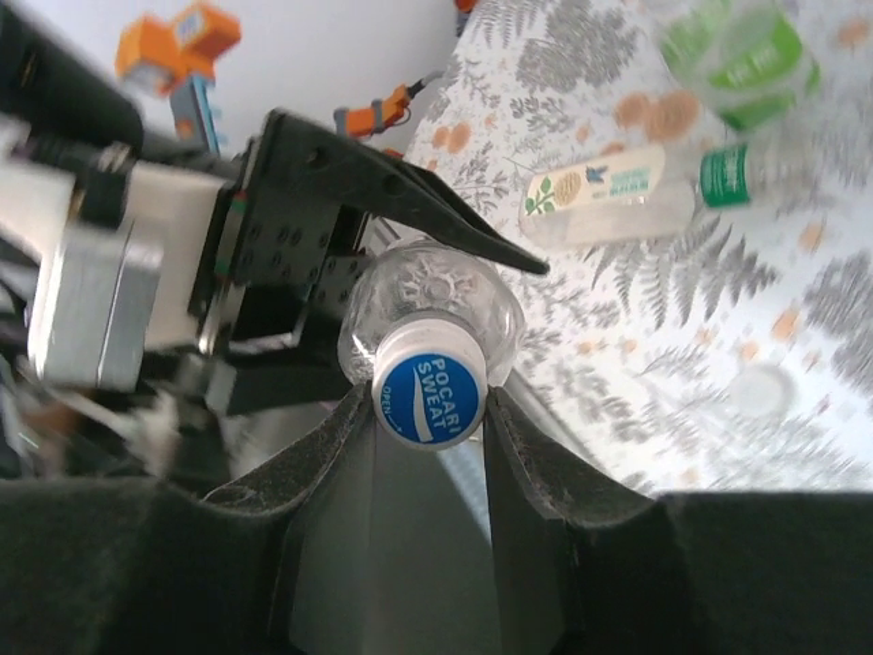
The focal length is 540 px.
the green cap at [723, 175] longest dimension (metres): 0.037
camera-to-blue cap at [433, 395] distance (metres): 0.132
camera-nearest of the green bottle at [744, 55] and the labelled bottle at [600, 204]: green bottle
